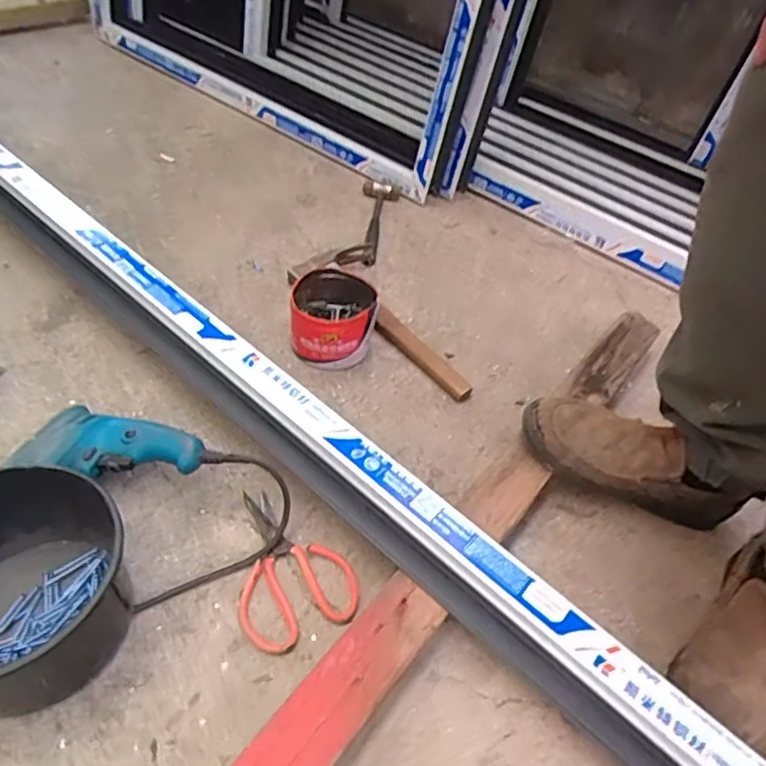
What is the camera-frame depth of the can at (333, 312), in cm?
86.0
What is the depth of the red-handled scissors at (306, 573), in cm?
63.5
